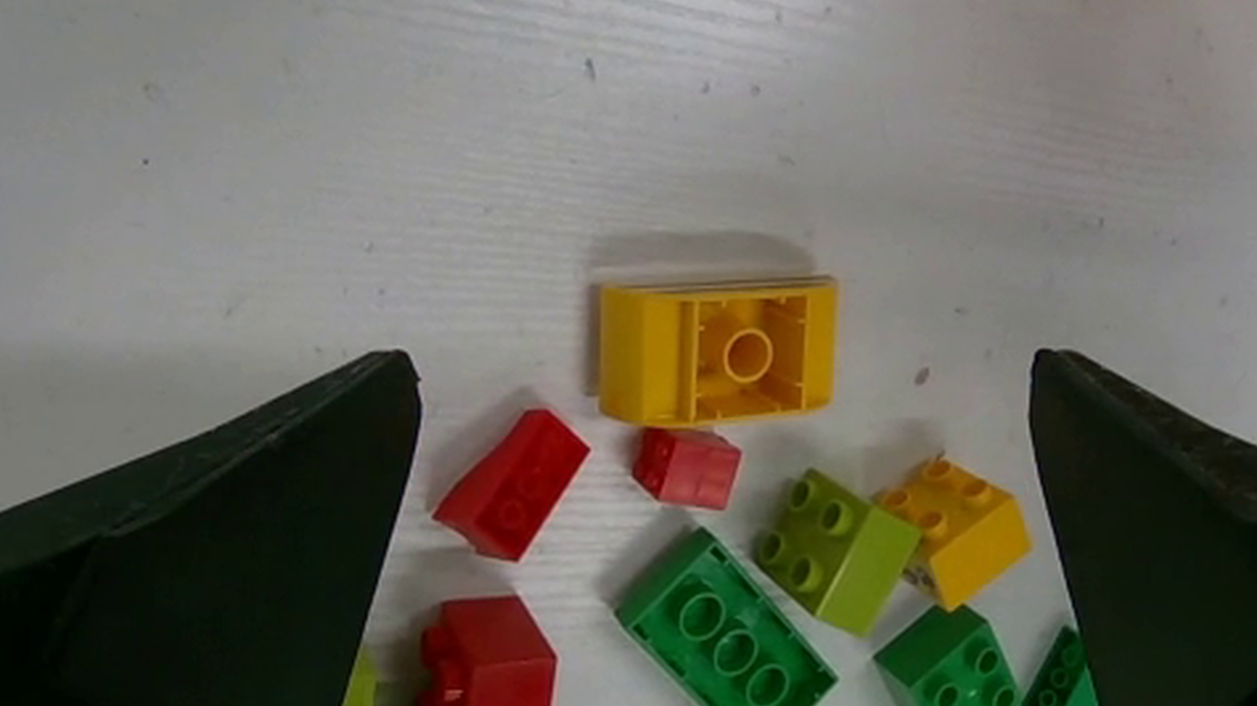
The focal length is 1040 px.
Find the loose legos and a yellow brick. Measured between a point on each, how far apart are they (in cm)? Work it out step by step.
Loose legos: pixel (729, 643), depth ≈ 27.6 cm
Yellow brick: pixel (718, 345), depth ≈ 24.7 cm
Difference across the image ≈ 8.2 cm
Depth difference = 27.6 - 24.7 = 2.9 cm
Straight-line distance = sqrt(difference across the image^2 + depth difference^2) = sqrt(8.2^2 + 2.9^2) = 8.7 cm
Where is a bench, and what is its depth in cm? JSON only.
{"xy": [297, 6], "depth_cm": 21.1}
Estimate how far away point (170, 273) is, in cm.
20.7
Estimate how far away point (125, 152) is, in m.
0.201
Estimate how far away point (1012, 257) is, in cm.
31.1
